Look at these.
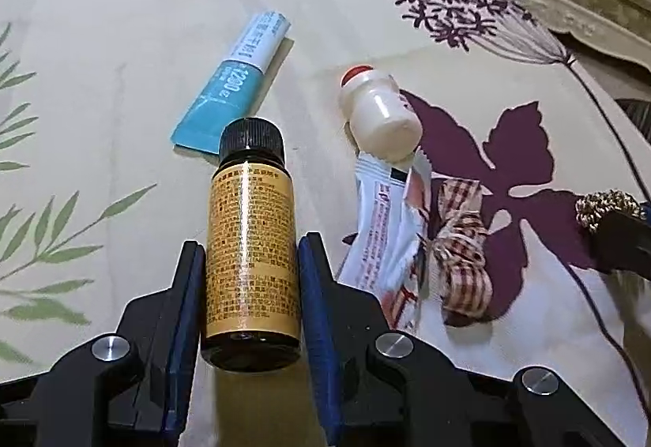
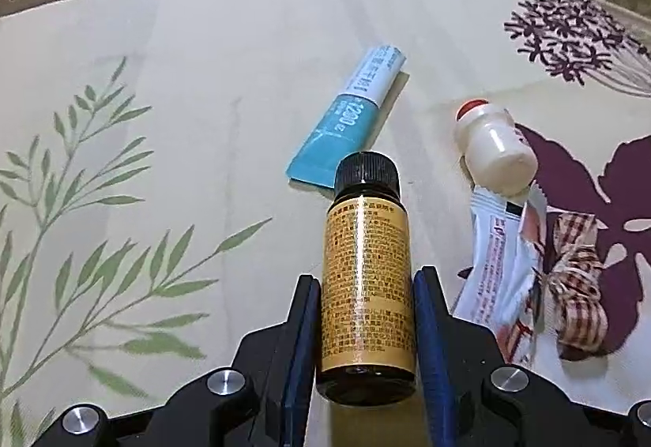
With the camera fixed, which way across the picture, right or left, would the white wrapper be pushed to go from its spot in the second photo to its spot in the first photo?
Left

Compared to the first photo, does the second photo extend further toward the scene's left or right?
Left

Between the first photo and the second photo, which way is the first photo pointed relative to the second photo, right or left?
Right

